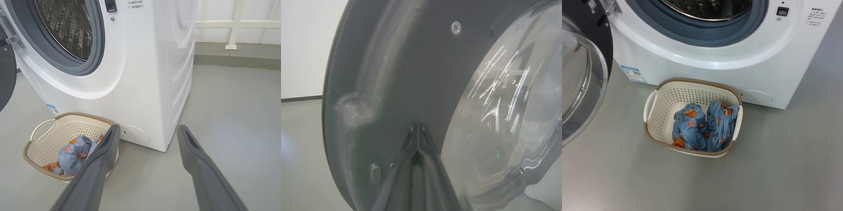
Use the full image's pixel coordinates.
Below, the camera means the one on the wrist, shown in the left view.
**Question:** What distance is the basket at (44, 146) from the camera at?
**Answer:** 52.4 cm or so.

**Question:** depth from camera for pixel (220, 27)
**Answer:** It's about 90.4 cm away.

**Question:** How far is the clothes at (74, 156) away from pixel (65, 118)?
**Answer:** Around 17.1 cm, point to point.

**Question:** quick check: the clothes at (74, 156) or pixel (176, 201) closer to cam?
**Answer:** That's pixel (176, 201).

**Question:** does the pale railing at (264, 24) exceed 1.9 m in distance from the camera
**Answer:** No.

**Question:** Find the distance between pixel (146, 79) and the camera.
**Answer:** Somewhere near 32.3 cm.

